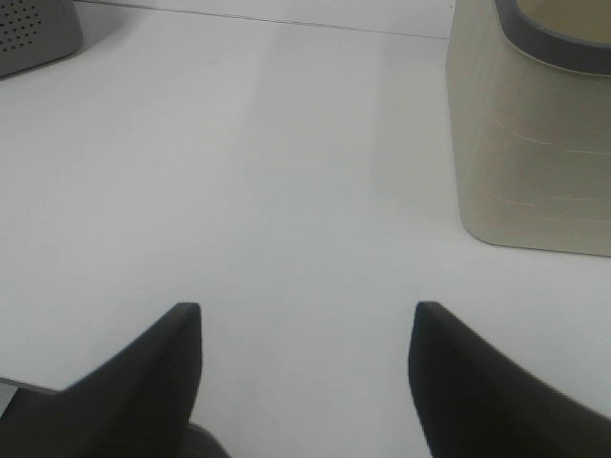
What's the distance from the claw tips to the beige bin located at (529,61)?
Answer: The distance from the fingertips to the beige bin is 26 centimetres.
Give me the depth of the white tag.
Answer: The depth of the white tag is 36 centimetres.
If you want to line up with the white tag, is it a left or a right move?
Answer: Relative to my fingers, the white tag is on my left.
Tell me the up/down offset of the white tag relative to the end effector's line of sight in the wrist image.
Answer: In the tool frame, the white tag's up/down displacement from the approach line is 18 centimetres down.
